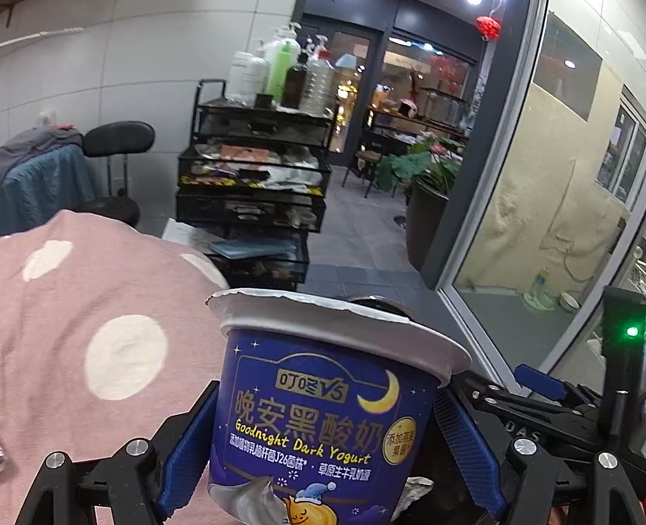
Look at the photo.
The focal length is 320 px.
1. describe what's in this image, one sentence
A gripper with blue pads holds a printed cup beside a pink spotted cover, with a black tiered rack of bottles, a black stool and a glass door behind.
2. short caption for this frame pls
Gripper holding a dark yogurt cup indoors
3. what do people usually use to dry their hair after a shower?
A towel or hair dryer
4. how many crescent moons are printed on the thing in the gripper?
Just one
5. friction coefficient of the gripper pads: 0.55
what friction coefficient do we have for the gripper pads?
The gripper pads have a friction coefficient of 0.55.
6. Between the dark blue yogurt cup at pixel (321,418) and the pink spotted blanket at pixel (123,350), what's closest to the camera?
the dark blue yogurt cup
